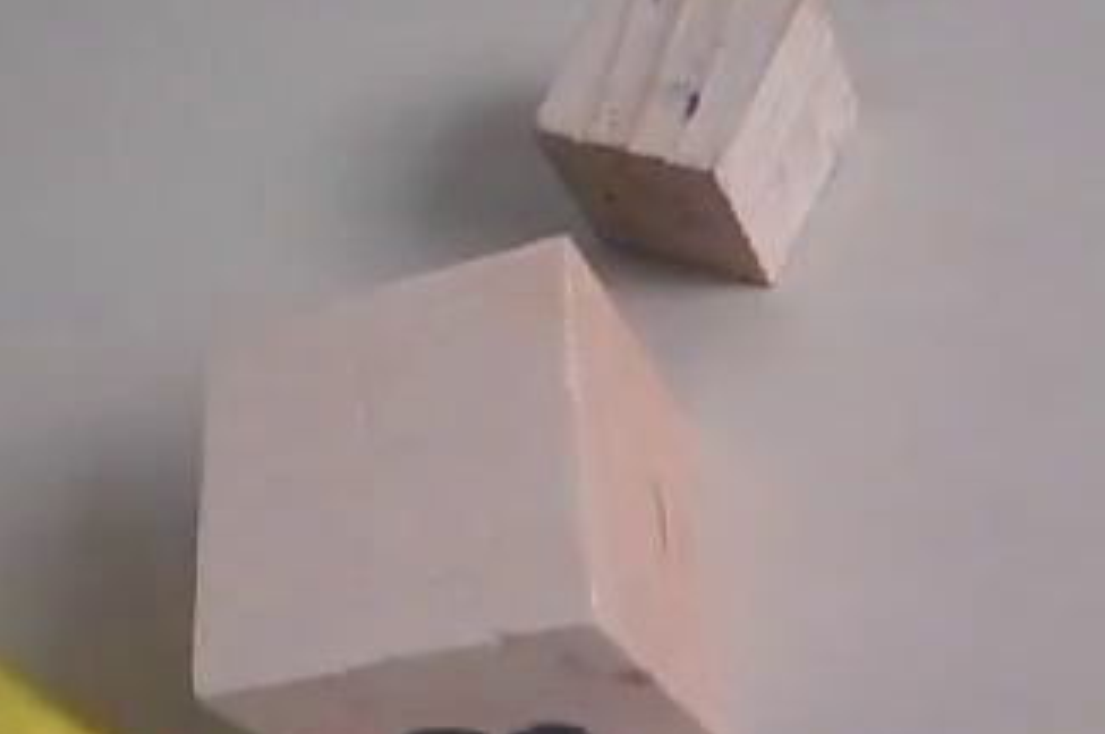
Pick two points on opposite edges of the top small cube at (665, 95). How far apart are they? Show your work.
Actual span ≈ 6.7 cm
Opposite edges: (569, 56), (834, 165)
Span in pixels = √((834 − 569)² + (165 − 56)²) = 287 px
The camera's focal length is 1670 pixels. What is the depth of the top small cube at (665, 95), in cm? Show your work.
Depth = focal length × actual span / span in pixels = 1670 × 6.7 / 287 = 39.0 cm
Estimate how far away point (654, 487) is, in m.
0.341
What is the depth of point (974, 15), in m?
0.403
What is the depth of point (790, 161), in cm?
37.8
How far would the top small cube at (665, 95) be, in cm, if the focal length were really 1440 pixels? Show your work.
Depth = focal length × actual span / span in pixels = 1440 × 6.7 / 287 = 33.6 cm
